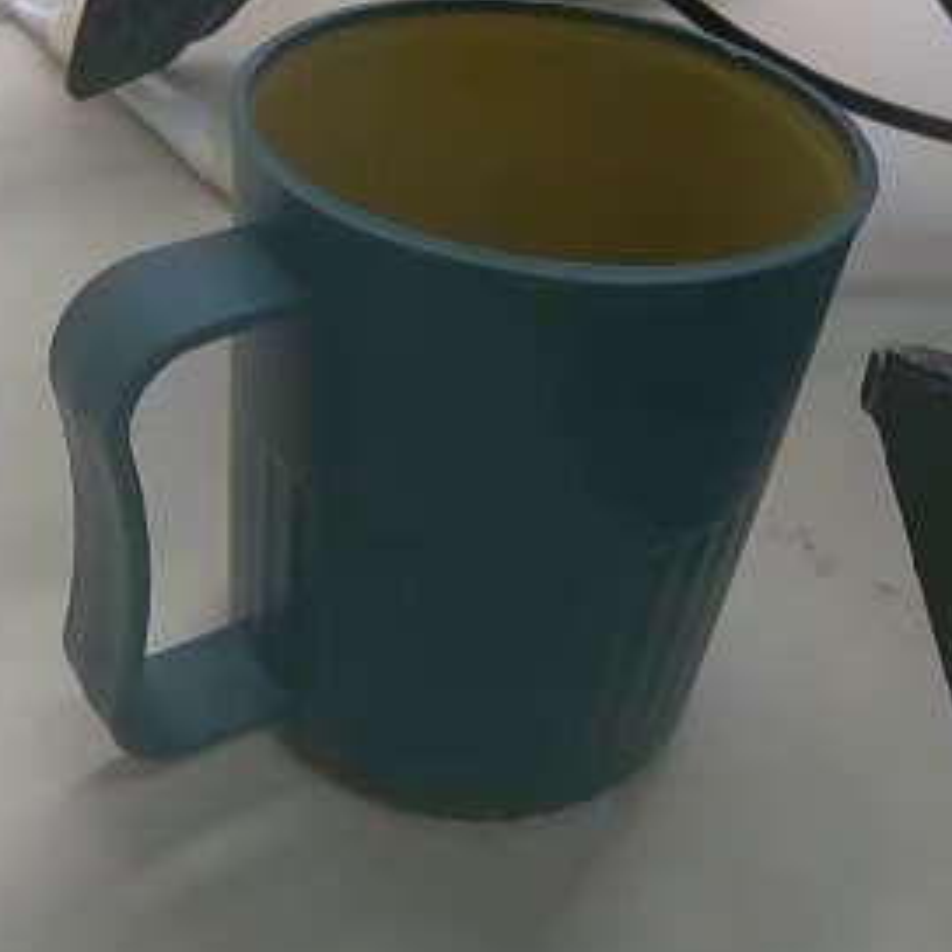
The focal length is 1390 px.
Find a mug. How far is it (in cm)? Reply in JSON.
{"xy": [540, 404], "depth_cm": 15.4}
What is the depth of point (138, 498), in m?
0.17
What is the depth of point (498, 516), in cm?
16.4
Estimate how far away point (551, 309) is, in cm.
14.8
